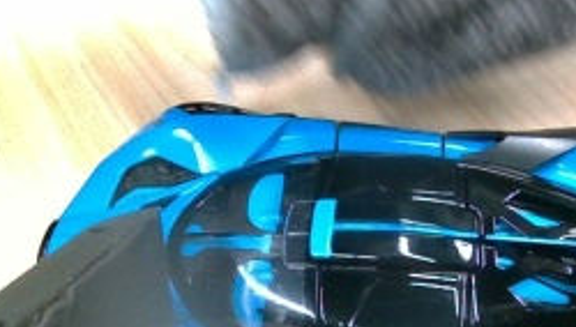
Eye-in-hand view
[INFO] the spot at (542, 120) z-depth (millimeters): 138
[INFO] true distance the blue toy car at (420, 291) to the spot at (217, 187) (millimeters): 48
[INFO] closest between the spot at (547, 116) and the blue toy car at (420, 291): blue toy car at (420, 291)
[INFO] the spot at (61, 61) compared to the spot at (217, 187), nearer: spot at (217, 187)
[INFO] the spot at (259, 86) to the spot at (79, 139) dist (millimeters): 52
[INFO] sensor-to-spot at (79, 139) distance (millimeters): 151
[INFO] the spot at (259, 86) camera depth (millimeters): 155
